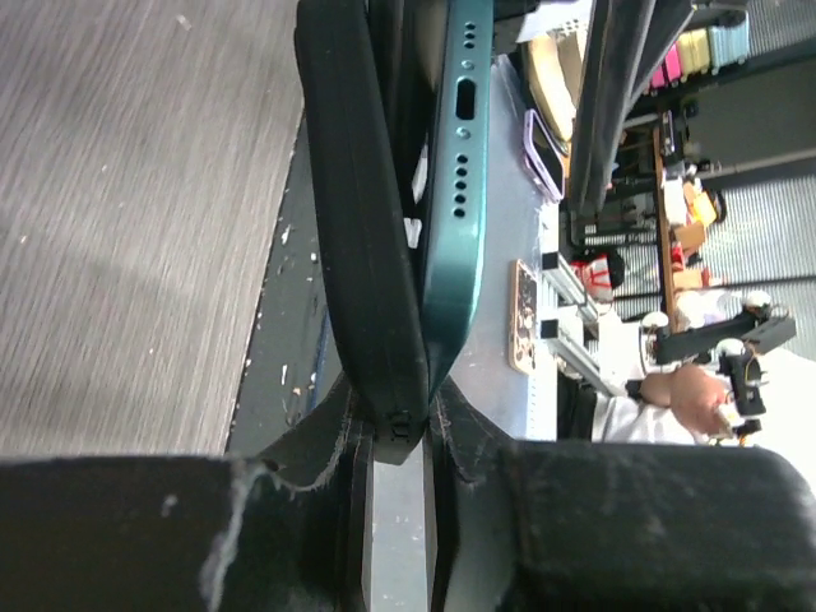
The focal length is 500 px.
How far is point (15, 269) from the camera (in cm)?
20.9
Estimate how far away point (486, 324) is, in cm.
59.8
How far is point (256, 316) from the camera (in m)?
0.32
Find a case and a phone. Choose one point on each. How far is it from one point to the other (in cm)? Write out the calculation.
Case: at (729, 43), depth ~ 354.7 cm
Phone: at (525, 286), depth ~ 68.4 cm
Difference across the image ~ 284.0 cm
Depth difference = 354.7 - 68.4 = 286.3 cm
Total distance = sqrt(difference across the image**2 + depth difference**2) = sqrt(284.0**2 + 286.3**2) = 403.3 cm
